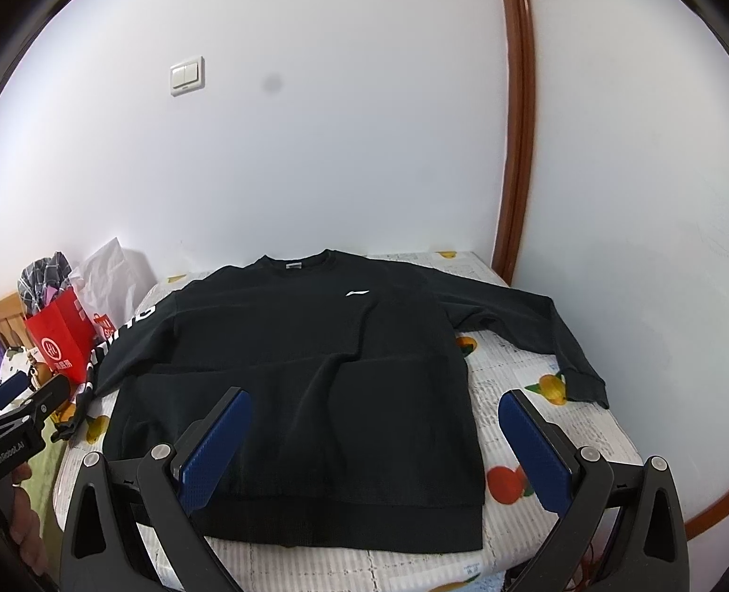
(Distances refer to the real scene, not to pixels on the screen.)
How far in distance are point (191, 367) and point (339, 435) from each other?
0.277 m

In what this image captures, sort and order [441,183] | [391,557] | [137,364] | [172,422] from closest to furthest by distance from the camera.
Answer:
[391,557] < [172,422] < [137,364] < [441,183]

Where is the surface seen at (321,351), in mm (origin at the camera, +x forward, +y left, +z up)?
(440, 67, -84)

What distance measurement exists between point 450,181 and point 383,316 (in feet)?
1.337

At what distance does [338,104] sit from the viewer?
54.4 cm

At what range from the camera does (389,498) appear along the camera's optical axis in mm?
244

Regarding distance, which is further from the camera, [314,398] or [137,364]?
[137,364]

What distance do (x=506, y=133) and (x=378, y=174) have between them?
366mm

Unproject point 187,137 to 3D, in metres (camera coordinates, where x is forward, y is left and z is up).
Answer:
(0.517, 0.419, 0.379)

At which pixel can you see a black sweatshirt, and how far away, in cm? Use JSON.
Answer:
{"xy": [294, 363], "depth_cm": 38.6}

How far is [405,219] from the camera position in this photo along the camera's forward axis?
2.341 feet

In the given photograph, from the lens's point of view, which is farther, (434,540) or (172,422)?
(172,422)

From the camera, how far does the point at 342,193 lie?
65.8 centimetres

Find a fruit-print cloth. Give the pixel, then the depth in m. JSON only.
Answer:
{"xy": [495, 379], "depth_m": 0.384}

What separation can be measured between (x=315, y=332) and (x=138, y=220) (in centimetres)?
60.6

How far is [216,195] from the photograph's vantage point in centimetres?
60.9

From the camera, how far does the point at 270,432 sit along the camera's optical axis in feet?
0.994

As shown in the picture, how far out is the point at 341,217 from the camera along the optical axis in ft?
2.259

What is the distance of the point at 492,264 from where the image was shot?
807mm
